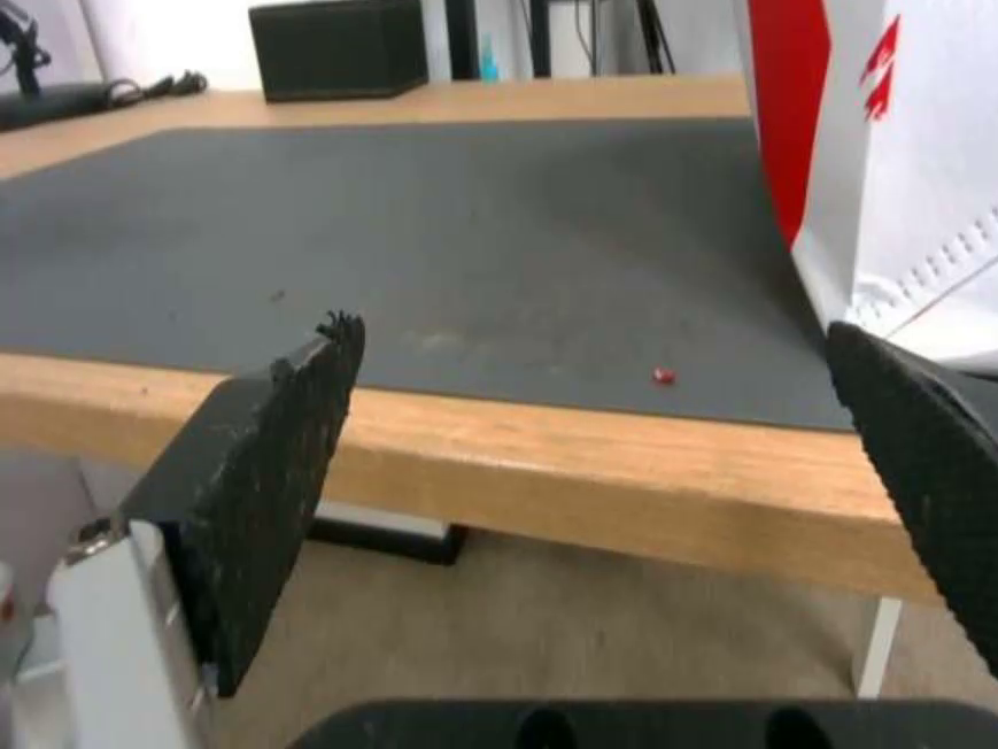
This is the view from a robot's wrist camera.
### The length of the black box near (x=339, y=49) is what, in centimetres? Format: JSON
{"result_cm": 22.9}

